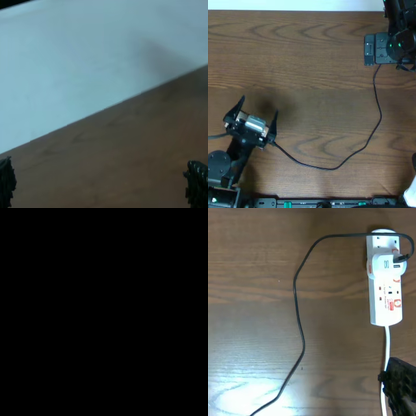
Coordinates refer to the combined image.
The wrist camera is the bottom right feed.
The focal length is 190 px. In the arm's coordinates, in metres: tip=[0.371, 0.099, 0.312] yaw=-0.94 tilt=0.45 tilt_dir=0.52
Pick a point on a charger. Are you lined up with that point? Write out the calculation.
Charger: pixel (303, 337)
Going straight down, the gripper lands at: (278, 330)
Offset right in the picture ≈ 0.055 m
Offset up in the picture ≈ -0.017 m
Picture right, in the arm's axes = (cos(yaw), sin(yaw)) = (cos(-0.94), sin(-0.94)) = (0.590, -0.808)
Picture up, in the arm's axes = (-sin(yaw), cos(yaw)) = (0.808, 0.590)
Move = offset right · picture right + offset up · picture up = 0.055 · (0.590, -0.808) + (-0.017) · (0.808, 0.590) = (0.019, -0.054) m
Goal = tip + move = (0.371, 0.099) + (0.019, -0.054) = (0.390, 0.045) m
Length of the move = √(0.019² + (-0.054)²) = 0.057 m
Lined up (within 0.02 m)? 0.057 ≥ 0.02, so no
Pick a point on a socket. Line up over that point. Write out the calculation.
Socket: pixel (385, 282)
Going straight down, the gripper lands at: (278, 330)
Offset right in the picture ≈ 0.227 m
Offset up in the picture ≈ 0.103 m
Picture right, in the arm's axes = (cos(yaw), sin(yaw)) = (cos(-0.94), sin(-0.94)) = (0.590, -0.808)
Picture up, in the arm's axes = (-sin(yaw), cos(yaw)) = (0.808, 0.590)
Move = offset right · picture right + offset up · picture up = 0.227 · (0.590, -0.808) + 0.103 · (0.808, 0.590) = (0.217, -0.123) m
Goal = tip + move = (0.371, 0.099) + (0.217, -0.123) = (0.588, -0.024) m
Length of the move = √(0.217² + (-0.123)²) = 0.249 m
Lined up before moving (within 0.02 m)? 0.249 ≥ 0.02, so no
